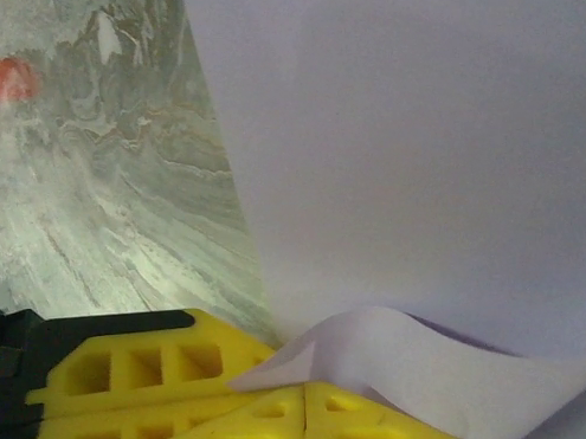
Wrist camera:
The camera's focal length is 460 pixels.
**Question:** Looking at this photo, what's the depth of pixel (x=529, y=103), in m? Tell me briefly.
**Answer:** The camera is 0.066 meters from pixel (x=529, y=103).

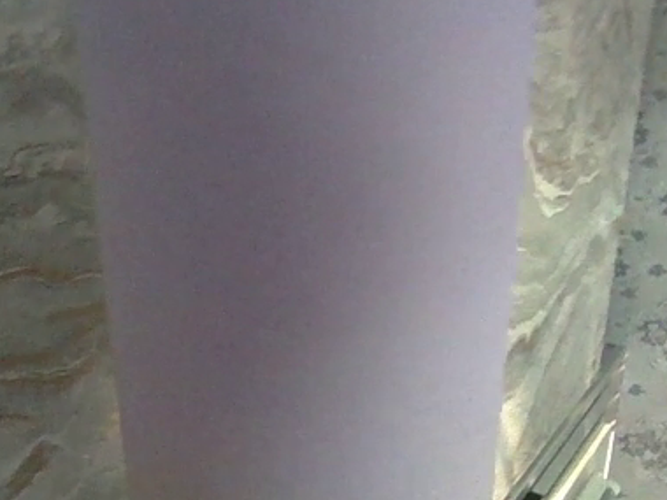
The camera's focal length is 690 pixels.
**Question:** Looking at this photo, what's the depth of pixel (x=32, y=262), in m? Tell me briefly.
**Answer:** The camera is 0.131 meters from pixel (x=32, y=262).

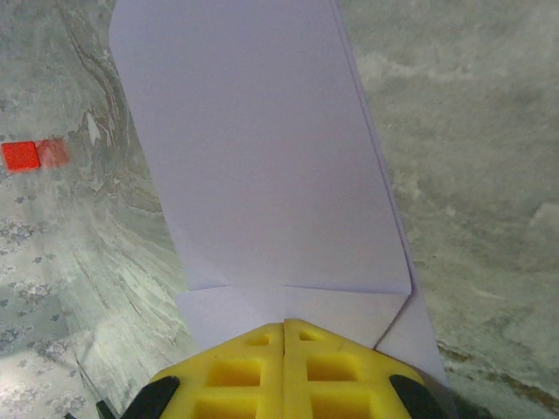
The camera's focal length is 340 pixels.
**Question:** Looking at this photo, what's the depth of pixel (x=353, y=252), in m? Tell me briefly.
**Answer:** The camera is 0.072 meters from pixel (x=353, y=252).

